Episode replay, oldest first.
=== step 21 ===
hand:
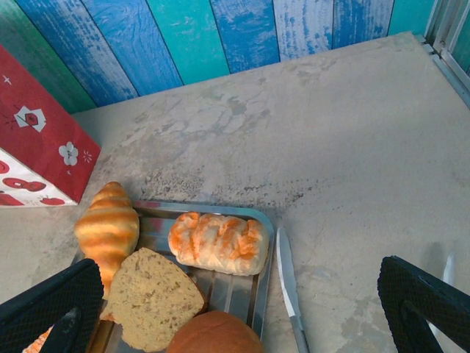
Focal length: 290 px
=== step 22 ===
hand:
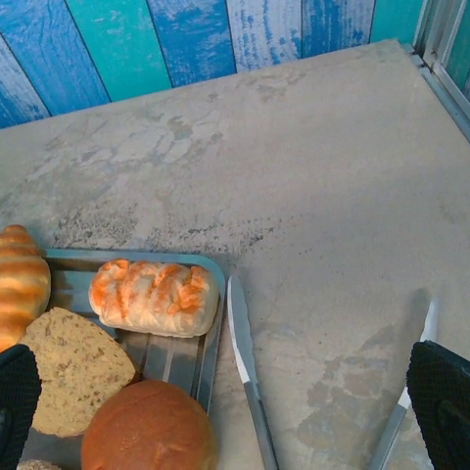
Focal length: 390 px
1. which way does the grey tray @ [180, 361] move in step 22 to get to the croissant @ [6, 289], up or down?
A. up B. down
A
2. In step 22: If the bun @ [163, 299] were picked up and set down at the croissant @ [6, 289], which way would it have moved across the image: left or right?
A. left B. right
A
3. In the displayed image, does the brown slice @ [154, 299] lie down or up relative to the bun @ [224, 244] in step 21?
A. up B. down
B
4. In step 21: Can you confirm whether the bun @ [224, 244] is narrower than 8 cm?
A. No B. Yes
B
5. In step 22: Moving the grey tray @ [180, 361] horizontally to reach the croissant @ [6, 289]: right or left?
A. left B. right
A
